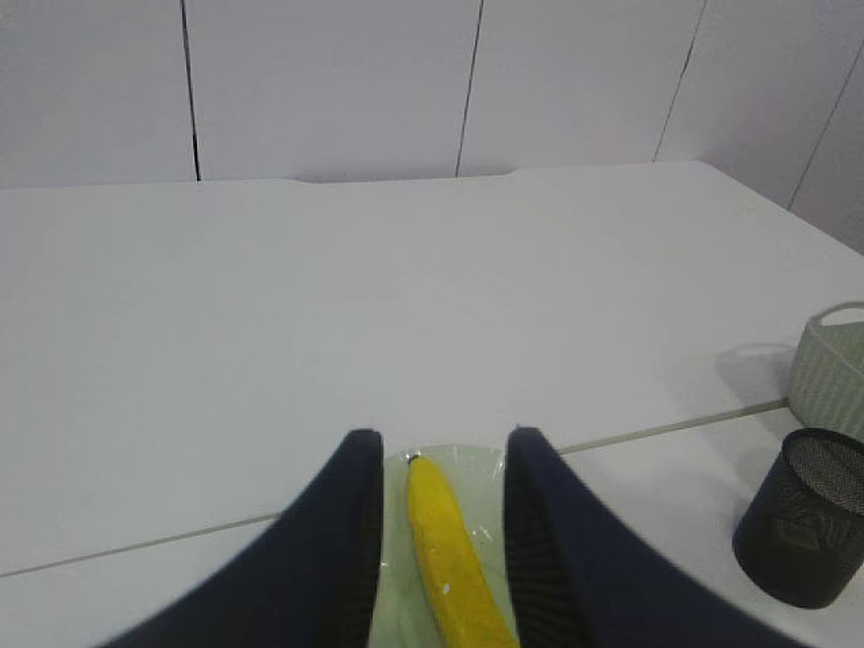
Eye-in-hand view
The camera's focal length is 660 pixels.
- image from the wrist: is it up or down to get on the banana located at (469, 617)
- Down
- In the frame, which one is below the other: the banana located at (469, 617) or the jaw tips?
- The banana located at (469, 617)
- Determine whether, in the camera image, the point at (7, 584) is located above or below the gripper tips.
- Below
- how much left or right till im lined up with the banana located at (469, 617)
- Right by 1.8 centimetres
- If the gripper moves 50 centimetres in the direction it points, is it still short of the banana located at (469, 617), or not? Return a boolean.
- False
